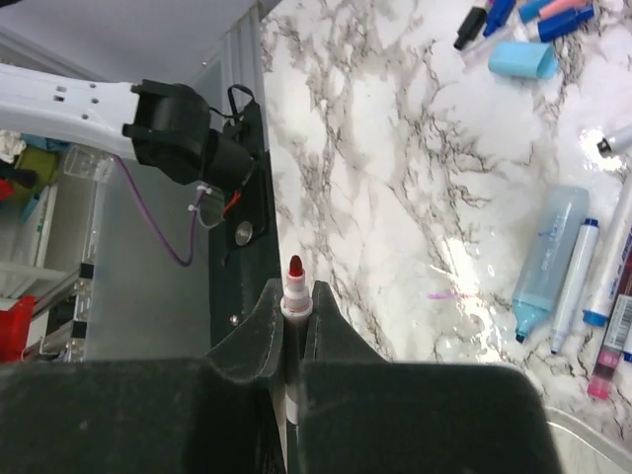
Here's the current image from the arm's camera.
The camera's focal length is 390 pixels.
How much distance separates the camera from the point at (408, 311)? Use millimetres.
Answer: 306
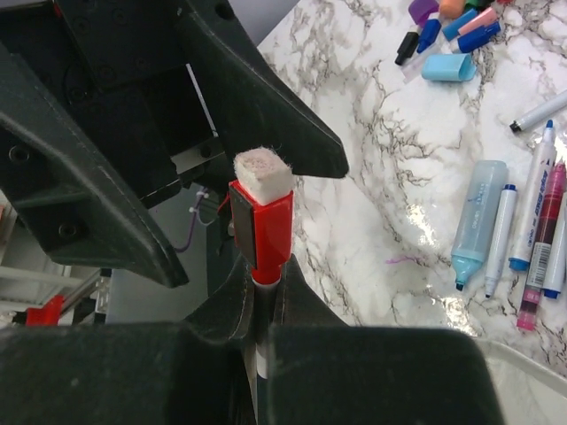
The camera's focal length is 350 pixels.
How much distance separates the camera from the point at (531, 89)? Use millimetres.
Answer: 271
